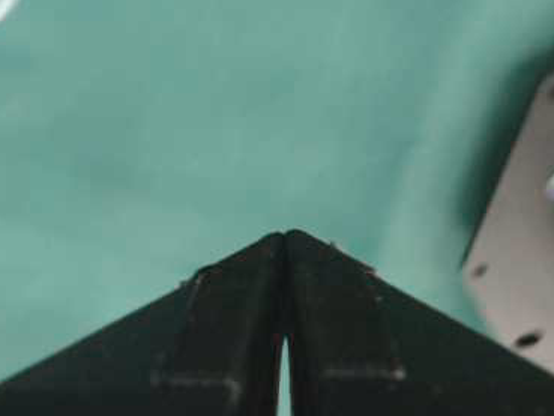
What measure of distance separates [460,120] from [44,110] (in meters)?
0.173

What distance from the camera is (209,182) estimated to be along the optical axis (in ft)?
1.379

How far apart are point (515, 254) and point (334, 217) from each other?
0.256ft

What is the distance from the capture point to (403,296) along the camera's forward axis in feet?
0.380

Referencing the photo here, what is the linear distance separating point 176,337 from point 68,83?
1.043 ft

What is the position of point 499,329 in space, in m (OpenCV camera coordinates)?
(0.096, 0.053, 0.421)

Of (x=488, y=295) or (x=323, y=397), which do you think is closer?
(x=323, y=397)

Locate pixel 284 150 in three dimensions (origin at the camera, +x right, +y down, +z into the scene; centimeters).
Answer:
(0.3, -2.4, 41.2)

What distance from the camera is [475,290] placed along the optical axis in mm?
413

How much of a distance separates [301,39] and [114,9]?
0.075 m

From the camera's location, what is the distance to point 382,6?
1.258 ft

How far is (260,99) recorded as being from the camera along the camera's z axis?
403mm

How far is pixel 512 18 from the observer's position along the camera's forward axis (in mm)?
380

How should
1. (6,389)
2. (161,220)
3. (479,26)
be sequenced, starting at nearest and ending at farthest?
1. (6,389)
2. (479,26)
3. (161,220)

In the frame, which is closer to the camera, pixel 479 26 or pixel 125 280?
pixel 479 26

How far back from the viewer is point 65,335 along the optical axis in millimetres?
457

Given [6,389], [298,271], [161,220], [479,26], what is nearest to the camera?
[6,389]

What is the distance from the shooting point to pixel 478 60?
38.8 centimetres

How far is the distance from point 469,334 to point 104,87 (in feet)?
1.054

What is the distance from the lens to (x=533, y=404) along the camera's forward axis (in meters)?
0.085

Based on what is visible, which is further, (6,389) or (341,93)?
(341,93)

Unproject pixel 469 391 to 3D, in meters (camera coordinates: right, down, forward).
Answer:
(0.018, 0.017, 0.089)

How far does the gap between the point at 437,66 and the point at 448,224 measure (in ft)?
0.230
